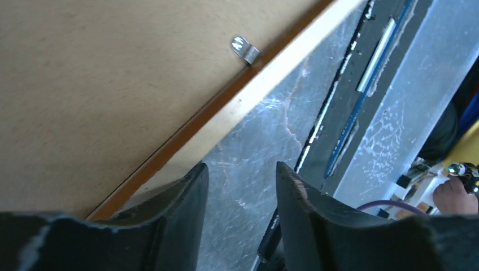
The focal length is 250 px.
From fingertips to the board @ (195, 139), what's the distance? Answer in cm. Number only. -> 3.4
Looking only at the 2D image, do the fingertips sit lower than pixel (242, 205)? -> no
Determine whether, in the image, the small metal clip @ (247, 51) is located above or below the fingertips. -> above
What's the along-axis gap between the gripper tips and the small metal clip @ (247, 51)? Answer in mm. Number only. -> 39
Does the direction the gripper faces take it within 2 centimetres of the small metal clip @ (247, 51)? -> no
